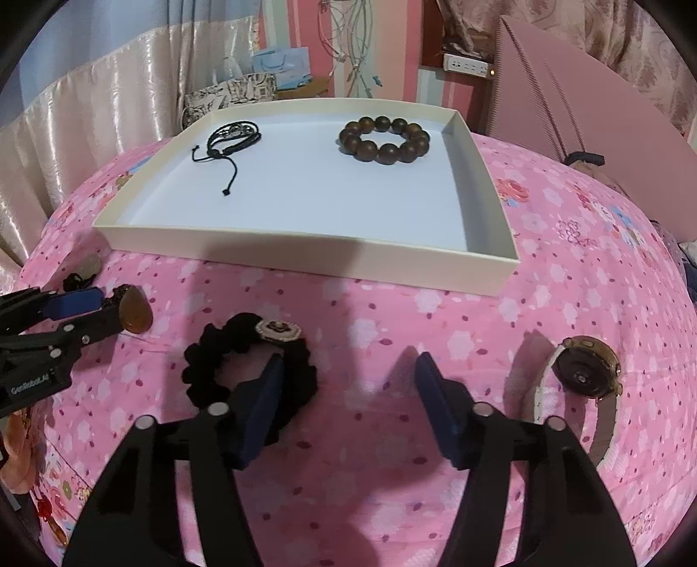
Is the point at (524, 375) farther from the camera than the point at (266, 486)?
yes

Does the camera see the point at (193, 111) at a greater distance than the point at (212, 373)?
yes

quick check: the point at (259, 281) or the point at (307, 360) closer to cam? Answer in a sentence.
Comparing how far the point at (259, 281) and the point at (307, 360) are from the camera, the nearer is the point at (307, 360).

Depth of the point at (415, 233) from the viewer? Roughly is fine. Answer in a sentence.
From the look of it, the point at (415, 233) is 0.17 m from the camera.

